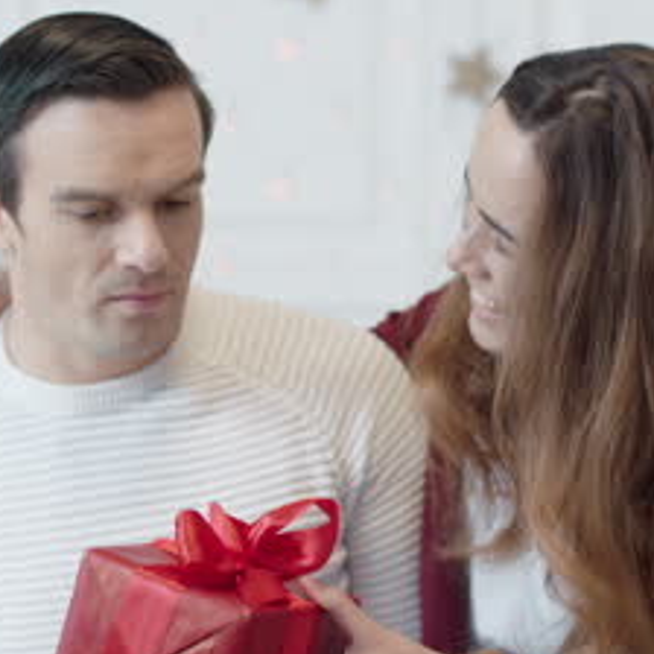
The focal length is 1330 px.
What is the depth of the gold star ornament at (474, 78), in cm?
287.7
